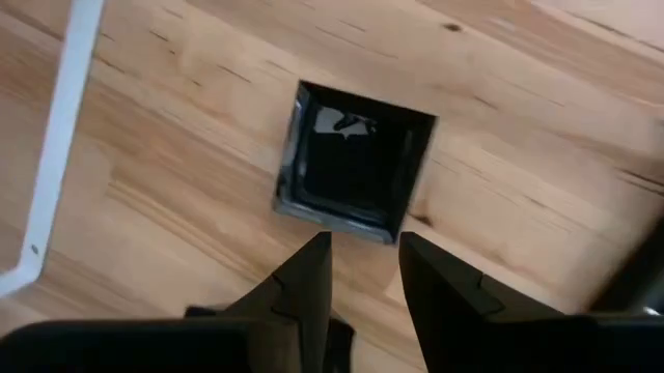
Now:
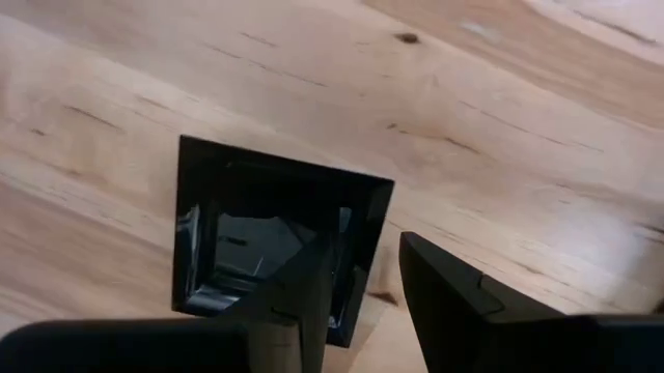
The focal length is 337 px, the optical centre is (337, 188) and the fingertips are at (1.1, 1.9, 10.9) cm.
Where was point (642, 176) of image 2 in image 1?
[622, 131]
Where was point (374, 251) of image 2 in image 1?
[414, 182]
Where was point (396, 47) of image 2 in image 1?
[444, 33]
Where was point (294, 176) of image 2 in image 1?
[368, 119]
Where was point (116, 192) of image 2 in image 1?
[240, 127]
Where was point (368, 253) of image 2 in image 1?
[411, 182]
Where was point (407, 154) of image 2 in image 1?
[448, 107]
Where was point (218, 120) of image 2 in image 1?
[318, 78]
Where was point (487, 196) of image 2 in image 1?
[505, 141]
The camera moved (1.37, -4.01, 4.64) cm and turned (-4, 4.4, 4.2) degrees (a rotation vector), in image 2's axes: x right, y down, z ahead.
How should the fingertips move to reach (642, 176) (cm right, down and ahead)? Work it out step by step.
In image 1: (622, 131)
Lens distortion: small
Without the rotation = (622, 131) rotated by (4, -4.4, -4.2) degrees = (579, 92)
Shift in y = 92 - 176 = -84 px
Pixels from centre = 92 - 188 = -96 px
Depth = (focal length * move down - pixels from centre * move ahead) / shift = (337 * (-4.01) - (-96) * 4.64) / (-84) = (-1351.37 - (-445.44)) / (-84) = -905.93 / (-84) = 10.8 cm
Right of the camera = (x - centre x) * depth / focal length = (642 - 337) * 10.8 / 337 = 9.8 cm
Down from the camera = (y - centre y) * depth / focal length = (176 - 188) * 10.8 / 337 = -0.4 cm
Offset = (right, down, depth) - fingertips = (9.8, -0.4, 10.8) - (1.1, 1.9, 10.9) = (8.7, -2.3, -0.1) cm
Between the fingers? no
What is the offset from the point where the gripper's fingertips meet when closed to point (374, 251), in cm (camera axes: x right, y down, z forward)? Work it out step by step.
In image 1: (414, 182)
Lens distortion: small
Without the rotation = (414, 182) rotated by (4, -4.4, -4.2) degrees = (386, 154)
Shift in y = 154 - 251 = -97 px
Pixels from centre = 154 - 188 = -34 px
Depth = (focal length * move down - pixels from centre * move ahead) / shift = (337 * (-4.01) - (-34) * 4.64) / (-97) = (-1351.37 - (-157.76)) / (-97) = -1193.61 / (-97) = 12.3 cm
Right of the camera = (x - centre x) * depth / focal length = (374 - 337) * 12.3 / 337 = 1.4 cm
Down from the camera = (y - centre y) * depth / focal length = (251 - 188) * 12.3 / 337 = 2.3 cm
Offset = (right, down, depth) - fingertips = (1.4, 2.3, 12.3) - (1.1, 1.9, 10.9) = (0.3, 0.4, 1.4) cm
Between the fingers? maybe
